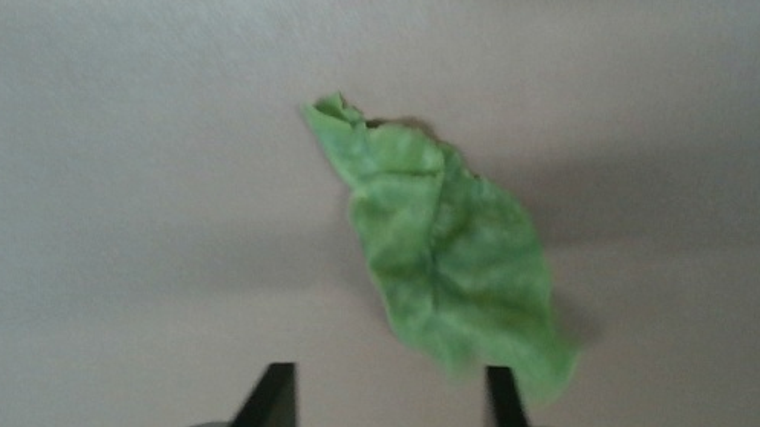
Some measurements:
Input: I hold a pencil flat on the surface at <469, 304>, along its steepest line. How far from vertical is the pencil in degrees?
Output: 55
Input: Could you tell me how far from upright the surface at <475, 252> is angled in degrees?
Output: 84
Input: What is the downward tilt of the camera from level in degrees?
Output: 65
